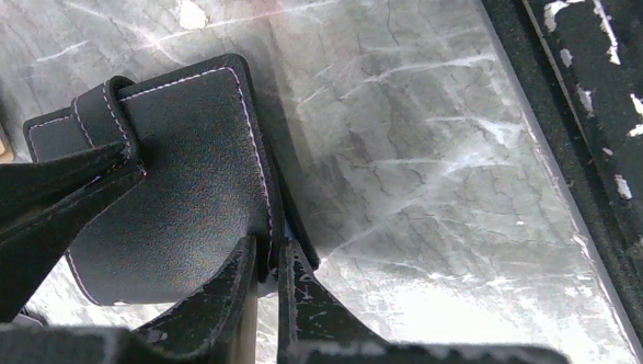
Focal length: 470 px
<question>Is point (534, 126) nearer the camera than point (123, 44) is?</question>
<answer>Yes</answer>
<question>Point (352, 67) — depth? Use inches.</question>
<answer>5.1</answer>
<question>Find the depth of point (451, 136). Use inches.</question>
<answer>4.9</answer>
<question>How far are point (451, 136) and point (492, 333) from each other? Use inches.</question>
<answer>2.3</answer>
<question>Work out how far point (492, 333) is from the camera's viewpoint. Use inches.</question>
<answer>5.5</answer>
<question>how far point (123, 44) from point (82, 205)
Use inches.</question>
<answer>2.5</answer>
